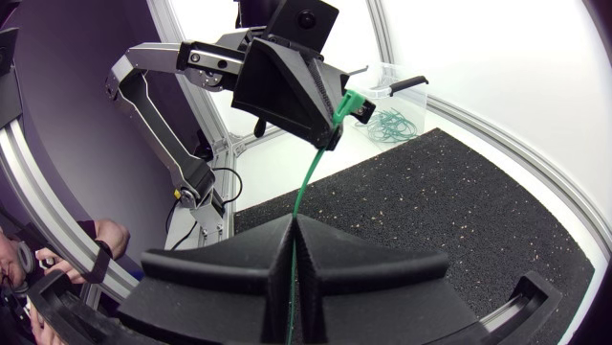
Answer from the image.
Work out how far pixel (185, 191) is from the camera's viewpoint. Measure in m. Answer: 0.389 metres
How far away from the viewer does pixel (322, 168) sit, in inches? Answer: 22.0 inches
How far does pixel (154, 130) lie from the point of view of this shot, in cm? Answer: 35.4 centimetres
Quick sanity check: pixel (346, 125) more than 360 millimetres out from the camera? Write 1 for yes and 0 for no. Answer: 1
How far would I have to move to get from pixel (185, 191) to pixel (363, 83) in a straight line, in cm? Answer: 62.4 centimetres
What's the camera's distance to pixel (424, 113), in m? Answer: 0.485 metres
